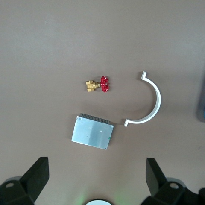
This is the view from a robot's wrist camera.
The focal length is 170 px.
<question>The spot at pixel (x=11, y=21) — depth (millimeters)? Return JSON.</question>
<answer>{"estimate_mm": 532}</answer>
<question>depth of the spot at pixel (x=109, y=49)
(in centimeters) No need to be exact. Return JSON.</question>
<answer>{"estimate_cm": 54}</answer>
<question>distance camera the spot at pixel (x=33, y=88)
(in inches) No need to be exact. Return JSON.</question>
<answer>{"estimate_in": 23}</answer>
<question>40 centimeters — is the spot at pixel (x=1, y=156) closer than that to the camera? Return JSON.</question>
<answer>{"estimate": false}</answer>
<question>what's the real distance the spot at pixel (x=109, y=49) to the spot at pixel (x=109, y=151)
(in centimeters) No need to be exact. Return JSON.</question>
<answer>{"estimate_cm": 38}</answer>
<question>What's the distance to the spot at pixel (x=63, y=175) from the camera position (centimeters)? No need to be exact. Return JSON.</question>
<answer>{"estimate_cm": 67}</answer>
